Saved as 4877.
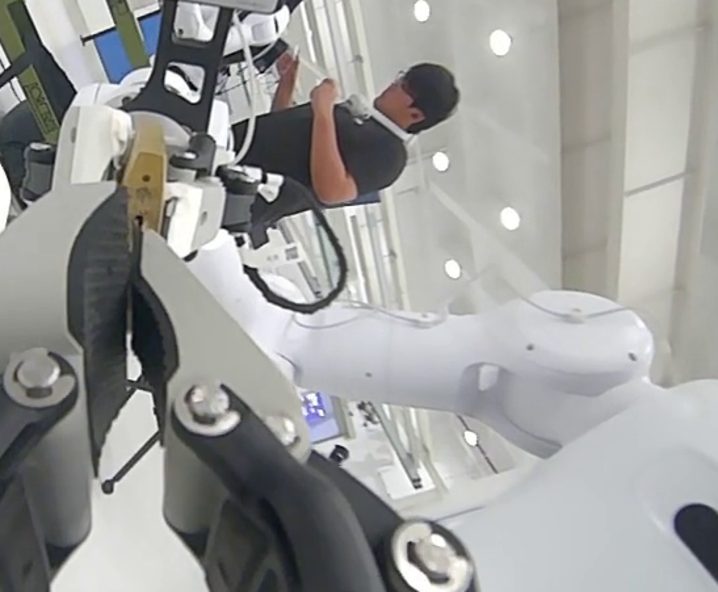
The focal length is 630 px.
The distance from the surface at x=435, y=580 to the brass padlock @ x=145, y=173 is 4.5 inches.
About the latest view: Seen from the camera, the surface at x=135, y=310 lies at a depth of 4.4 inches.
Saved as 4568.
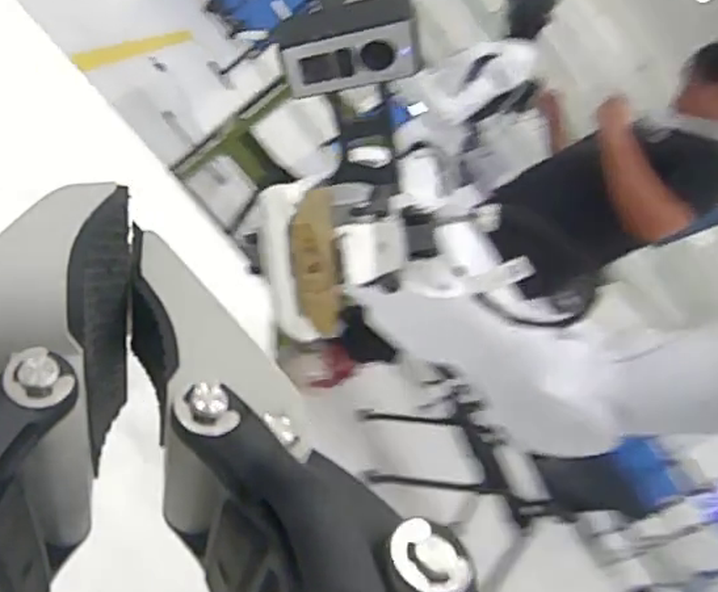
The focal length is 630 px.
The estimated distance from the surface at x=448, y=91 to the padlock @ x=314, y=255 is 102.3 inches.
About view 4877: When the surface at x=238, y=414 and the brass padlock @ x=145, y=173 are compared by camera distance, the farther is the brass padlock @ x=145, y=173.
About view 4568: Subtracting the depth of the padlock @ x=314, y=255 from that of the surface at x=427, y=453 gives 127.2 inches.
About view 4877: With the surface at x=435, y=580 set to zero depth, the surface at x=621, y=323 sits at 20.7 inches.
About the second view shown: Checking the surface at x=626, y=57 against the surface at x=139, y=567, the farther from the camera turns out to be the surface at x=626, y=57.
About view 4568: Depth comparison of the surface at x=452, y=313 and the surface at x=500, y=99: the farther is the surface at x=500, y=99.
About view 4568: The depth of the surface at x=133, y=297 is 4.2 inches.
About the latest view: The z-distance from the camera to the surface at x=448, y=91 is 105.5 inches.
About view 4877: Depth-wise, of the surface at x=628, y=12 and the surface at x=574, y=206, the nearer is the surface at x=628, y=12.
